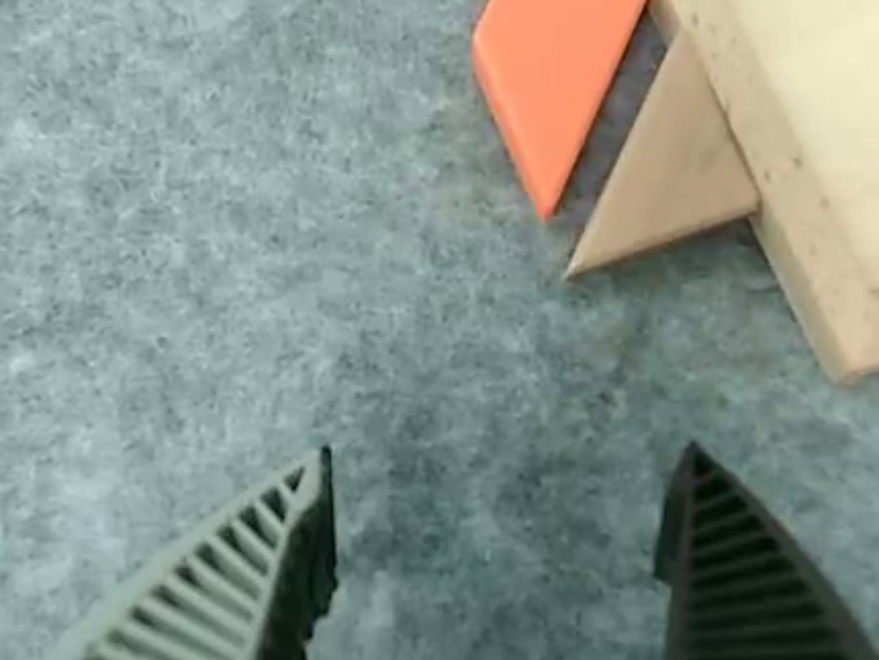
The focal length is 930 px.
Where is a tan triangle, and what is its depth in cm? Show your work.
Location: (665, 172)
Opposite edges: (622, 152), (753, 213)
Apparent span = √((753 - 622)² + (213 - 152)²) = 145 px
Real span ≈ 2.2 cm
Depth = focal length · real span / apparent span = 930 · 2.2 / 145 = 14.1 cm
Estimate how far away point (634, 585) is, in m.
0.134
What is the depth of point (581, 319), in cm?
14.2
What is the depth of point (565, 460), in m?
0.137
